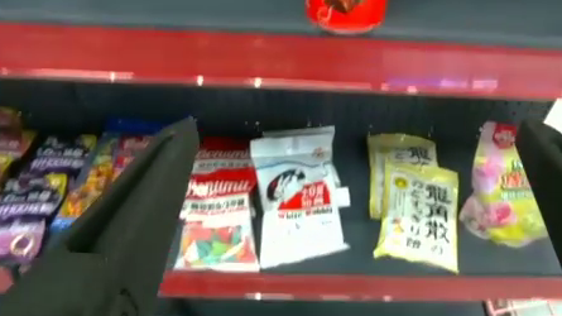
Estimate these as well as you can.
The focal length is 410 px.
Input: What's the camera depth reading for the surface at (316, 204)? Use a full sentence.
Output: Along the camera's viewing axis, the surface at (316, 204) is 26.3 inches out.
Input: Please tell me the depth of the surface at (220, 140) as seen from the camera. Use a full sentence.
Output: From the viewpoint of this photo, the surface at (220, 140) is 31.8 inches away.
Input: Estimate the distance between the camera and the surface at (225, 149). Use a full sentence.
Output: The distance between the camera and the surface at (225, 149) comes out to 30.6 inches.
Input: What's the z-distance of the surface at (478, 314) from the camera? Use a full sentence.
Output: The surface at (478, 314) appears at a camera distance of 38.2 inches.
